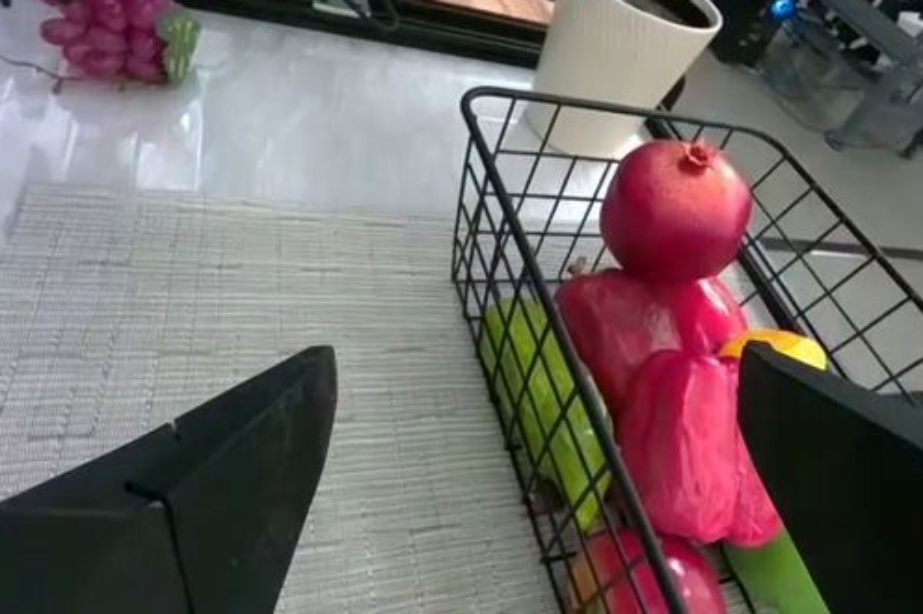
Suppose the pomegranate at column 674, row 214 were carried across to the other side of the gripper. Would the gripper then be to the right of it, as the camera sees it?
Yes.
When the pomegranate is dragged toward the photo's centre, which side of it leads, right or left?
Left.
